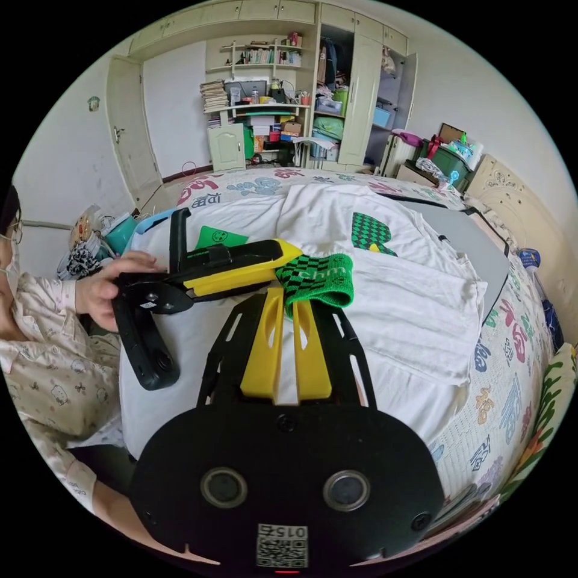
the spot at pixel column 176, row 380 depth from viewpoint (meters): 0.19
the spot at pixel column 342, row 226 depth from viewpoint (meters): 0.40
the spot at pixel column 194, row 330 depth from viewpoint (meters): 0.25
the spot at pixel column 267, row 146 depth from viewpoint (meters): 2.34
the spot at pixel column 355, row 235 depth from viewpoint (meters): 0.40
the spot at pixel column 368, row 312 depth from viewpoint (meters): 0.26
